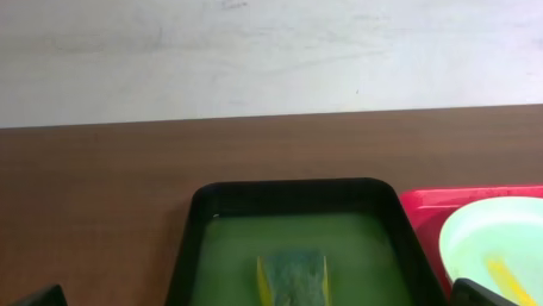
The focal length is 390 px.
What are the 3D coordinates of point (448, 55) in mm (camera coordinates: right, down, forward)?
(266, -147, 591)

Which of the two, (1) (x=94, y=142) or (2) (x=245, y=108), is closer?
(1) (x=94, y=142)

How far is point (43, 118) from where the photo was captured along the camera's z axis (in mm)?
624

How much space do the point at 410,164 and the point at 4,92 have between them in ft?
2.028

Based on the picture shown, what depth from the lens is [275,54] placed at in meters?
0.585

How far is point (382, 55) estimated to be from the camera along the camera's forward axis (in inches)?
23.22

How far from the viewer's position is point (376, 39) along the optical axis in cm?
57.8

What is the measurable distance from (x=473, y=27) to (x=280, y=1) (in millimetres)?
284

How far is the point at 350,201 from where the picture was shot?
38.4 cm

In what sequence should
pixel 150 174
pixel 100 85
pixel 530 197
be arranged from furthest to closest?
pixel 100 85
pixel 150 174
pixel 530 197

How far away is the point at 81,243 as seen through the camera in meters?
0.363

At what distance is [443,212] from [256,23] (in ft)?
1.178

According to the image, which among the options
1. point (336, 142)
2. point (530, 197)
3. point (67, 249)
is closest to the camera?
point (67, 249)

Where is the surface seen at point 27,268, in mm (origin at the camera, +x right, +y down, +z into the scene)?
(-219, 104, 336)

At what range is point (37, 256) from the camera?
350 millimetres

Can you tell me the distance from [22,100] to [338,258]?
1.850 feet

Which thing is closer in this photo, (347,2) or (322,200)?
(322,200)

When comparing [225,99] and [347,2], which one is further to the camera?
[225,99]

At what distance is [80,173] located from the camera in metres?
0.484

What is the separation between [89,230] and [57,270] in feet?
0.184

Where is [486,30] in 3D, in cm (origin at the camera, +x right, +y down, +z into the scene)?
(31.4, -17.9, 57.5)

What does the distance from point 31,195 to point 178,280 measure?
0.849 feet

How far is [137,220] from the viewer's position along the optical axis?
15.47 inches
